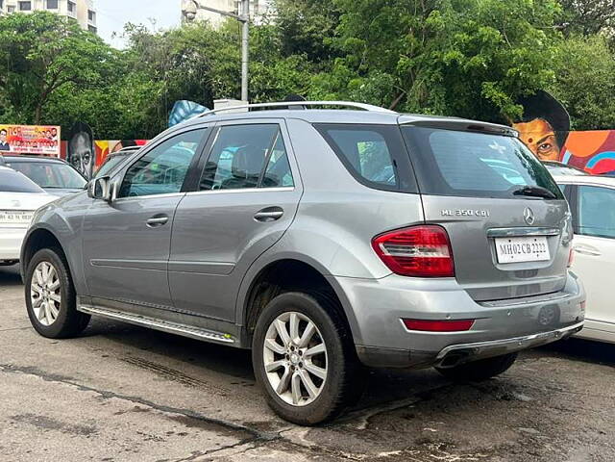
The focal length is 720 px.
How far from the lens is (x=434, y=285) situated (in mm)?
3729

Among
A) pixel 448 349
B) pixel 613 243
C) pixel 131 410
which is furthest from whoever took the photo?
pixel 613 243

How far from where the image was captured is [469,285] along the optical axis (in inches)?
150

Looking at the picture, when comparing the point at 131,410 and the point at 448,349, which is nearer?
the point at 448,349

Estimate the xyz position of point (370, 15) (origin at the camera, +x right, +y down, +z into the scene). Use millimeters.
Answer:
(1619, -5523, 18547)

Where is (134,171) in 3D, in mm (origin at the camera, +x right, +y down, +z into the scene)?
(-1332, -454, 5539)

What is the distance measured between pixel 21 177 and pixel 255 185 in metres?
6.20

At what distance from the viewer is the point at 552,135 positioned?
17016 mm

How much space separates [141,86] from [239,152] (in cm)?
2995

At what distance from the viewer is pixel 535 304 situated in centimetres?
405

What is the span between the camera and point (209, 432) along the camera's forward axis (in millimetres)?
4047

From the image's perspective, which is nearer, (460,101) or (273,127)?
(273,127)

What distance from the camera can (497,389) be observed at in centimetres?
507

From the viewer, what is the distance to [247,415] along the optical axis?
4.37 metres

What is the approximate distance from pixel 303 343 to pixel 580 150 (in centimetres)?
1358

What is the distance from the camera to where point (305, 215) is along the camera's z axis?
13.6 feet

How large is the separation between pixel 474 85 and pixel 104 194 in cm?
1448

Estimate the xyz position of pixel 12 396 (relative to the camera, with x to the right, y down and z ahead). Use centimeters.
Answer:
(-190, 106, 464)

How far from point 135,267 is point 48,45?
99.8 ft

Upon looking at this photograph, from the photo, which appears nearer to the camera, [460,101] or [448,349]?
[448,349]

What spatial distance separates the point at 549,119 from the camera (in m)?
18.0

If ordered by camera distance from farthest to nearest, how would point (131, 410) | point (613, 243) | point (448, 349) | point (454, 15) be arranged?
1. point (454, 15)
2. point (613, 243)
3. point (131, 410)
4. point (448, 349)

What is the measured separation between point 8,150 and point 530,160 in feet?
84.0
